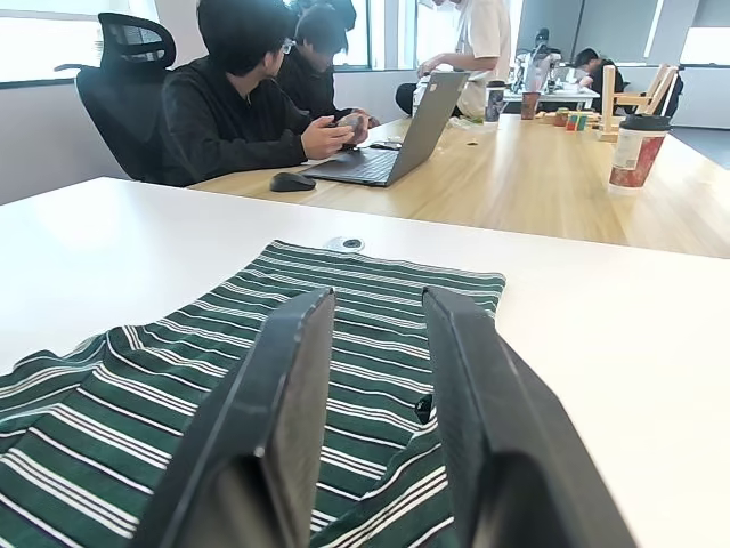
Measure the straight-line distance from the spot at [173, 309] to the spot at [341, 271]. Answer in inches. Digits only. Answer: 7.4
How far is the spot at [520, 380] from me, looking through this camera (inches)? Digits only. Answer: 2.4
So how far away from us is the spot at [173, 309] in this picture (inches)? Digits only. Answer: 14.4
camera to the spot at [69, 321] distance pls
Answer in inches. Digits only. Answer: 13.9
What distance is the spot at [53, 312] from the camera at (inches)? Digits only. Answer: 14.6
